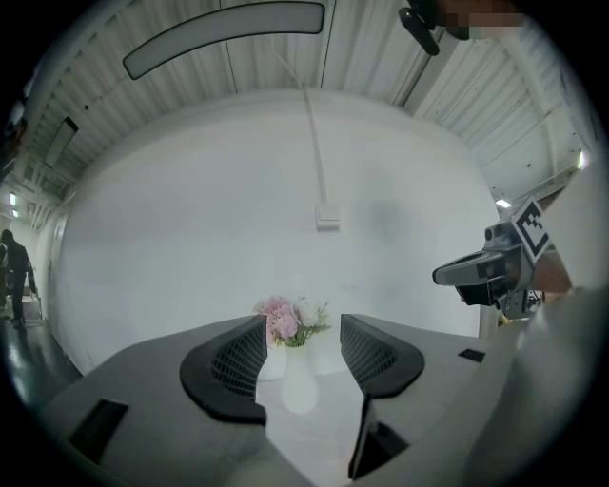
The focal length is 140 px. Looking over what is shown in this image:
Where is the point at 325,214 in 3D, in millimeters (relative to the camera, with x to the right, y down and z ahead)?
(78, -105, 517)

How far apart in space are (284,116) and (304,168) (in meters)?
0.481

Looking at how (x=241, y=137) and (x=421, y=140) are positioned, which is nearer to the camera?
(x=241, y=137)

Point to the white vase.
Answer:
(297, 380)

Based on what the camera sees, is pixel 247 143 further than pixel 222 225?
Yes

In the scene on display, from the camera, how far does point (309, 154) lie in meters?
0.642

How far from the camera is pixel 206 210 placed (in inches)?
21.19

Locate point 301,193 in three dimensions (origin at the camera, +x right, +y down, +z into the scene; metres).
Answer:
(-0.015, -0.207, 0.581)

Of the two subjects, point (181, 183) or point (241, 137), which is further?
point (241, 137)

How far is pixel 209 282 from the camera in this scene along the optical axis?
0.470 meters

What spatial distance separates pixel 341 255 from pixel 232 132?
90.4 centimetres

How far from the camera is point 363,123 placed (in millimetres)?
765

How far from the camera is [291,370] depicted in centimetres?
28.1

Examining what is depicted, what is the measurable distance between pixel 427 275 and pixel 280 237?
674mm

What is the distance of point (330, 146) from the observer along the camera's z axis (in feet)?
2.198

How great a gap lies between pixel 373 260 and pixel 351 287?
0.142 metres

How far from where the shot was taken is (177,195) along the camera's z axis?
21.67 inches

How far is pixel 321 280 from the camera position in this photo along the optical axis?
19.71 inches
